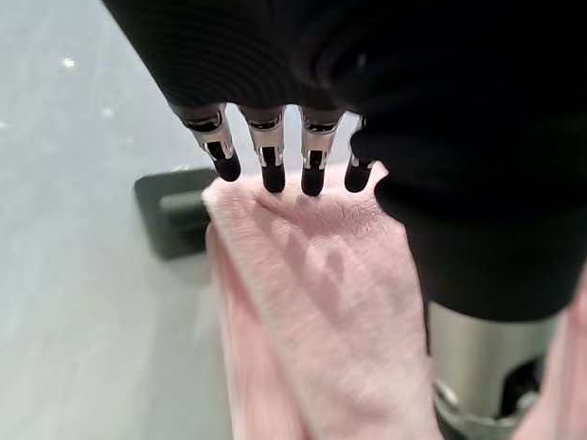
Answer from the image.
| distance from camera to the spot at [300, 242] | 9 in |
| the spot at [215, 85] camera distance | 3 in |
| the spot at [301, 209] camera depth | 9 in |
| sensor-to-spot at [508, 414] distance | 3 in |
